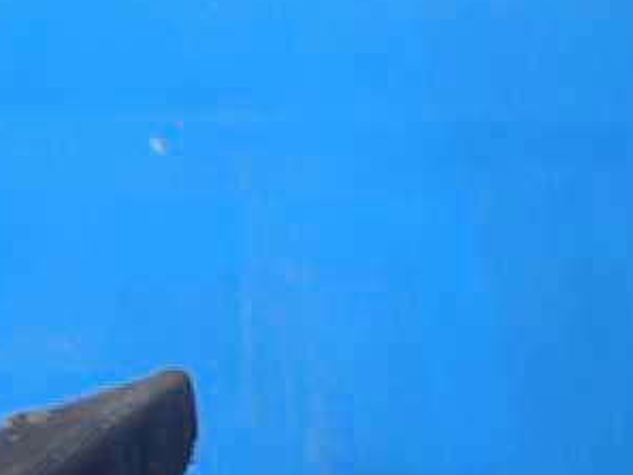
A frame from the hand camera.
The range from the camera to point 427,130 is 363 mm.
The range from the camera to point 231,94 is 368 mm.
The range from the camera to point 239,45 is 378 mm.
